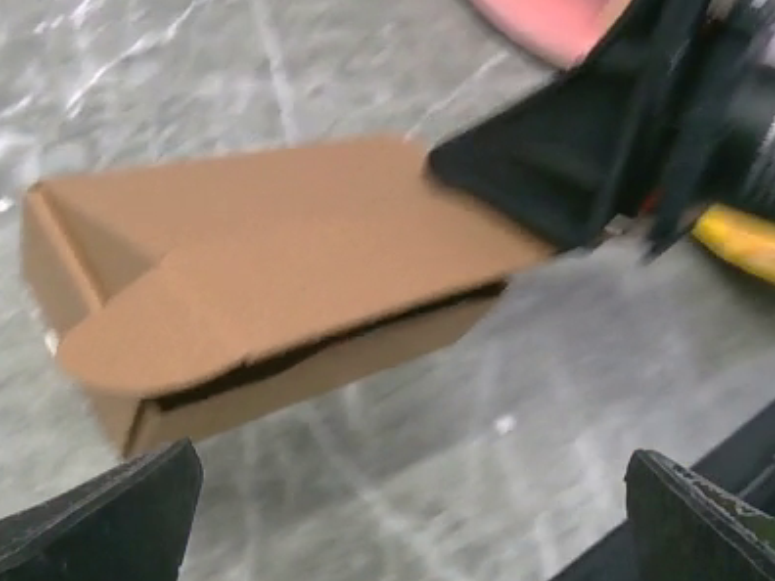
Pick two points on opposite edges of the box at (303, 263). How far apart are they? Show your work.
True size ≈ 17.4 cm
Edge pixels: (49, 327), (499, 215)
Apparent size = √((499 − 49)² + (327 − 215)²) = 464 px
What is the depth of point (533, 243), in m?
0.290
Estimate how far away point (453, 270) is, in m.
0.268
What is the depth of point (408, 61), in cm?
52.0
